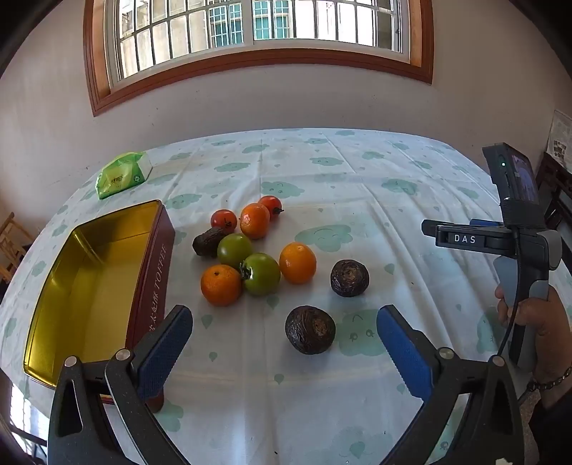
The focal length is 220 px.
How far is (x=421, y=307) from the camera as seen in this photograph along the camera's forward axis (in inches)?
6.99

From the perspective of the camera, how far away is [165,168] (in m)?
0.450

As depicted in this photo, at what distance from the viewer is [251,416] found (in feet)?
0.400

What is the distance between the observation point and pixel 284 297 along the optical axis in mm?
199

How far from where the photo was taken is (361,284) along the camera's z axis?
18.3 centimetres

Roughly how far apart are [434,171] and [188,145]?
2.142 feet

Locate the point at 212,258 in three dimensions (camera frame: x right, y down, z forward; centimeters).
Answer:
(-8.1, 1.6, 23.7)

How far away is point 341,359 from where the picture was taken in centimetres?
15.3

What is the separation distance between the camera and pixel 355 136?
0.549 metres

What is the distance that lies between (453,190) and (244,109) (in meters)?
0.753

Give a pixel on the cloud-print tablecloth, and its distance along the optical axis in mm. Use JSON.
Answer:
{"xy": [321, 171], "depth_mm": 378}

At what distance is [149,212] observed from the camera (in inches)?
9.87

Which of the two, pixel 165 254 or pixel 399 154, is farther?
pixel 399 154

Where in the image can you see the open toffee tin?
(89, 286)

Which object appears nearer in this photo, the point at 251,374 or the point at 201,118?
the point at 251,374

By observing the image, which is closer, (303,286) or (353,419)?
(353,419)

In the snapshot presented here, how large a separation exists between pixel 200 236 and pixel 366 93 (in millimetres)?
862

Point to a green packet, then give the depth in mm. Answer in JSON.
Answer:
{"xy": [121, 173], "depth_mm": 374}

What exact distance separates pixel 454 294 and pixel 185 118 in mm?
982

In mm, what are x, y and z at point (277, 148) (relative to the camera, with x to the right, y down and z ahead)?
(-16, -216, 474)
